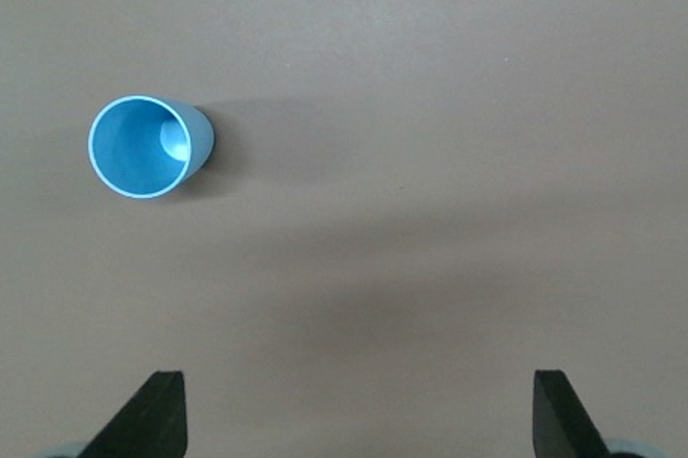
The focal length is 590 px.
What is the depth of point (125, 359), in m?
0.590
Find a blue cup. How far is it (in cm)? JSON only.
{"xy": [148, 142], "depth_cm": 53.9}
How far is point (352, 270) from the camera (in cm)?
58.2
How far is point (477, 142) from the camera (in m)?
0.566
